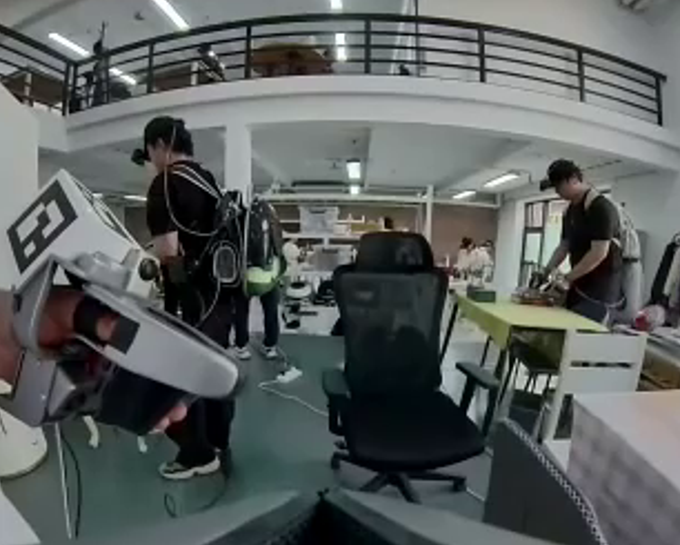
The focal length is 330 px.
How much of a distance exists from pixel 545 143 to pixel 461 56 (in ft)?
4.543

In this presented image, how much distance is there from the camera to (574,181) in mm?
1915

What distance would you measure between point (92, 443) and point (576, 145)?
5218mm

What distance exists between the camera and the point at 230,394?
169 millimetres

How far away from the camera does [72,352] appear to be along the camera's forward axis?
187 mm

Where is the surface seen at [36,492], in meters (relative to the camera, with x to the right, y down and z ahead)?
(-1.495, 1.007, 1.058)

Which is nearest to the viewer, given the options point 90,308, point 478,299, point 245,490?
point 90,308

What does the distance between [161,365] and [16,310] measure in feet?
0.325

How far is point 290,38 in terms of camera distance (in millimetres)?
3724

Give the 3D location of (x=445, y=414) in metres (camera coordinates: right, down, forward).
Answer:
(0.428, 0.557, 1.227)

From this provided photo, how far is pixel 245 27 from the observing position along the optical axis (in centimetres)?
358.2

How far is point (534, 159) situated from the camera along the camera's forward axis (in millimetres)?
4479

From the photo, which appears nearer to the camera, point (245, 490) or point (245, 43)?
point (245, 490)

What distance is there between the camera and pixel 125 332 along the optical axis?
166 millimetres

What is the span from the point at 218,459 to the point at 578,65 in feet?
17.232

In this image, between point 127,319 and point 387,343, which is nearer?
point 127,319

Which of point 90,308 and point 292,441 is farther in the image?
point 292,441

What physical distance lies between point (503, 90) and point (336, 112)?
176.2 cm

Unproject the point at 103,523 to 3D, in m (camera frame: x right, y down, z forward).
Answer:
(-1.019, 1.029, 0.989)

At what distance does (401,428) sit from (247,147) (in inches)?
130.97

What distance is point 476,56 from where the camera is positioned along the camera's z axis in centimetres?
349.9

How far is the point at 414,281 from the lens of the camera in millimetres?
1452

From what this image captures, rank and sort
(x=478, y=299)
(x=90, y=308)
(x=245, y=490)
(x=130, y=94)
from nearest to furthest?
1. (x=90, y=308)
2. (x=245, y=490)
3. (x=478, y=299)
4. (x=130, y=94)
